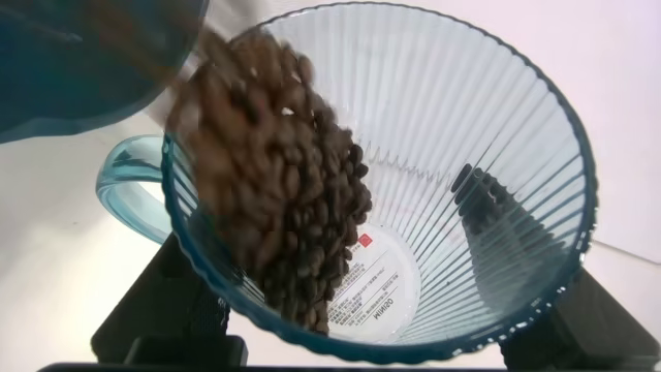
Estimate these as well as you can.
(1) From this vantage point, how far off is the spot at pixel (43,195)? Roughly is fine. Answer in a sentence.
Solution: Judging by eye, the spot at pixel (43,195) is 21cm from the camera.
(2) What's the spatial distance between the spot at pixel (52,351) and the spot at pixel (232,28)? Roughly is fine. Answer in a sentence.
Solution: Going straight from the spot at pixel (52,351) to the spot at pixel (232,28) covers 30cm.
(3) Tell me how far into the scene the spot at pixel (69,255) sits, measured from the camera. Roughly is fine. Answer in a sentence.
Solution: The camera is separated from the spot at pixel (69,255) by 25cm.
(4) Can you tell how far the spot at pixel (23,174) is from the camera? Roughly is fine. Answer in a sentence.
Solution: The spot at pixel (23,174) lies at roughly 19cm from the camera.
